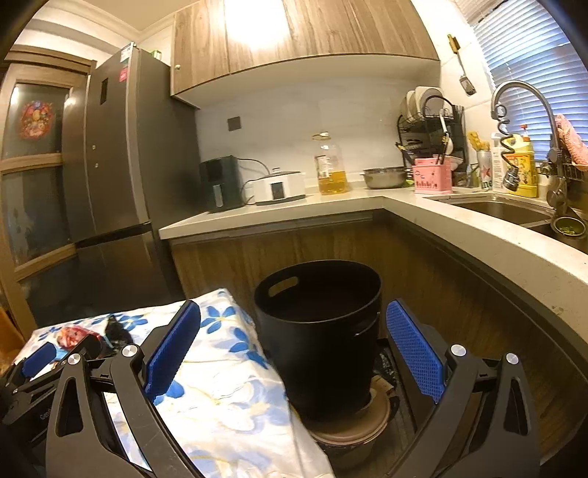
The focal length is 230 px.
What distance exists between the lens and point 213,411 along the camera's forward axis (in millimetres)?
216

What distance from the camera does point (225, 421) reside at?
0.661 ft

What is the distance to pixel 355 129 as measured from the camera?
4.109ft

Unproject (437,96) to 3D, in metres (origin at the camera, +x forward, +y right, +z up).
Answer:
(0.786, 0.723, 0.718)

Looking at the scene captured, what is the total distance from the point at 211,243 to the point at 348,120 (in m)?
1.072

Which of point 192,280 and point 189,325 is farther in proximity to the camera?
point 192,280

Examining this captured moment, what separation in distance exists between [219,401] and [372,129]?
147.8 cm

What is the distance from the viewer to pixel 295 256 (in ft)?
2.994

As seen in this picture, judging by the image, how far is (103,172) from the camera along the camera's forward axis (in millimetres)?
747

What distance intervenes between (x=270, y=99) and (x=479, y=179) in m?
1.280

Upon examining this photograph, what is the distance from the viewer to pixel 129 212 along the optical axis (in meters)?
0.790

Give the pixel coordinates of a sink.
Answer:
[507,210]

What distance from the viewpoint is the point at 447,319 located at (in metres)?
0.404

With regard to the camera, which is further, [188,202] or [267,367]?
[188,202]

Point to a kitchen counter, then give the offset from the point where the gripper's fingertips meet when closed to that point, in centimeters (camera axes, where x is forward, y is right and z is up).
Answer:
(294, 208), offset (71.8, 0.6, 15.9)

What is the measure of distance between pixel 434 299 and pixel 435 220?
8.28 inches

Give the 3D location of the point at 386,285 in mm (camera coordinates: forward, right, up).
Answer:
(866, 385, -181)

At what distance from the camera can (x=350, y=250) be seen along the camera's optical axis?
88.5 cm

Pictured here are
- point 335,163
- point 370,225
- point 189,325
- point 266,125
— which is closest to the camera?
point 189,325
